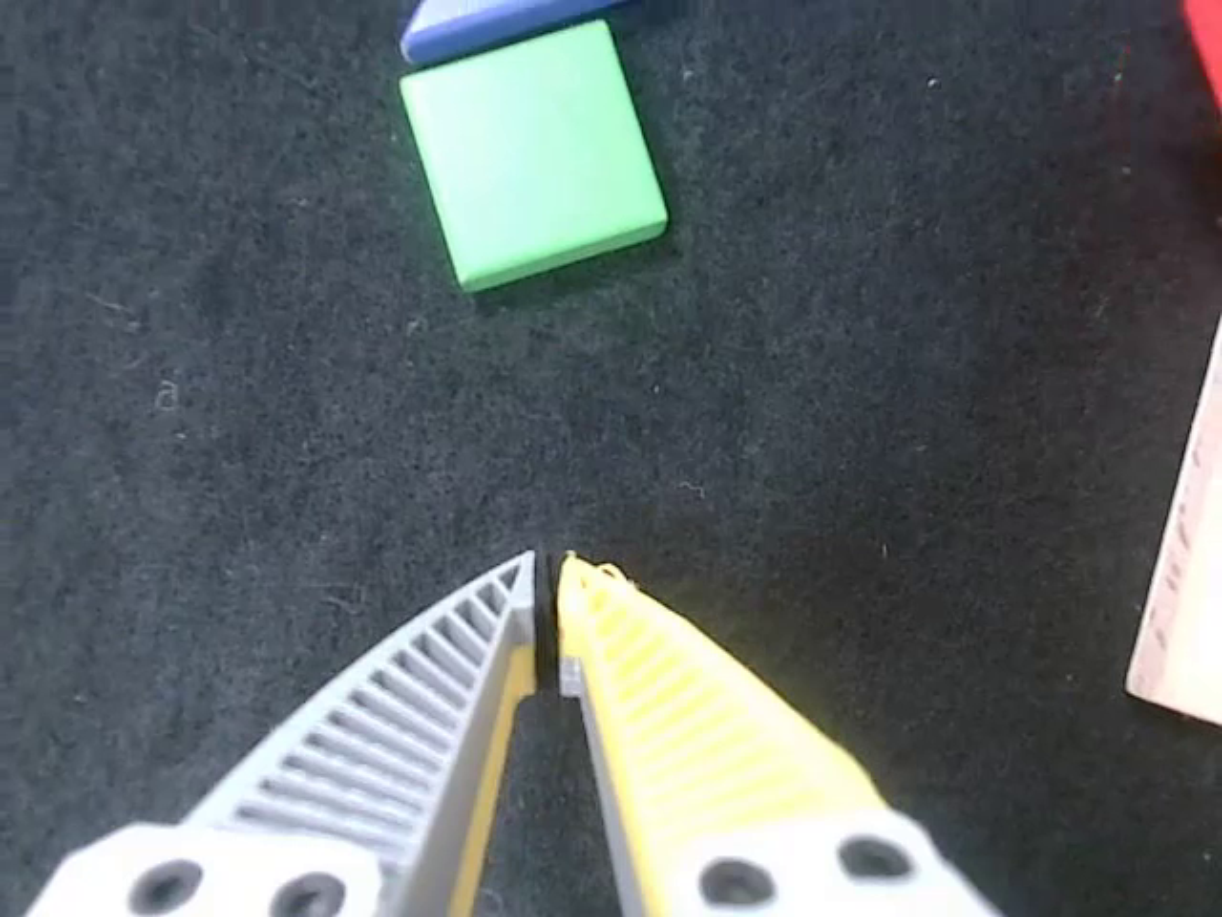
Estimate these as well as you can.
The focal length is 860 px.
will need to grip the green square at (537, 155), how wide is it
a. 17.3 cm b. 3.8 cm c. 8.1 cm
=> b. 3.8 cm
